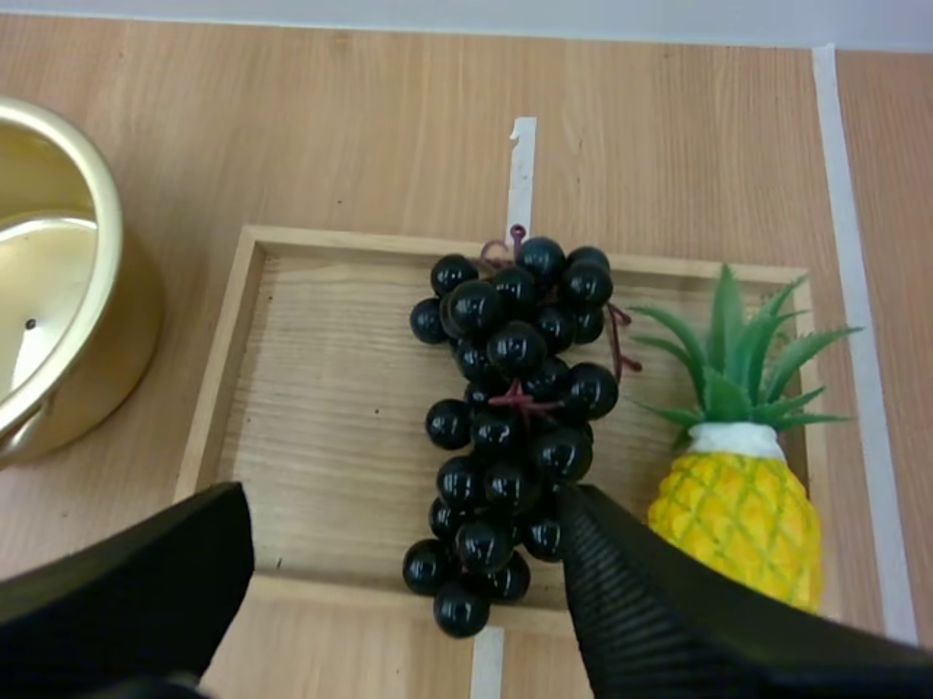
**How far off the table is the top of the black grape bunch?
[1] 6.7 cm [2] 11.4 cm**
1

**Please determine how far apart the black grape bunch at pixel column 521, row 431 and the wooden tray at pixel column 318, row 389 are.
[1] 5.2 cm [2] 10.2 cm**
2

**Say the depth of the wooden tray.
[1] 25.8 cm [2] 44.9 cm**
1

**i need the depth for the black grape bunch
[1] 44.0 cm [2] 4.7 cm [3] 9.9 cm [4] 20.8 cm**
4

